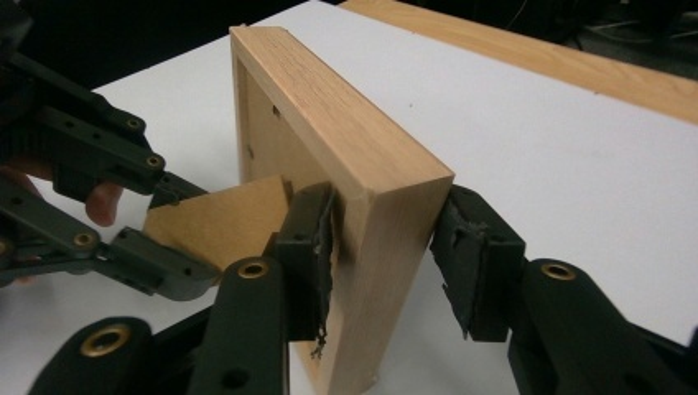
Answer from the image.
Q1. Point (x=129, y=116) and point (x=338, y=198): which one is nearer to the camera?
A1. Point (x=338, y=198)

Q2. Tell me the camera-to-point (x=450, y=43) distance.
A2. 413 mm

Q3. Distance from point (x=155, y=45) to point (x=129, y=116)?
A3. 567 mm

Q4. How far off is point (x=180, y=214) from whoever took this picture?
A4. 147 mm

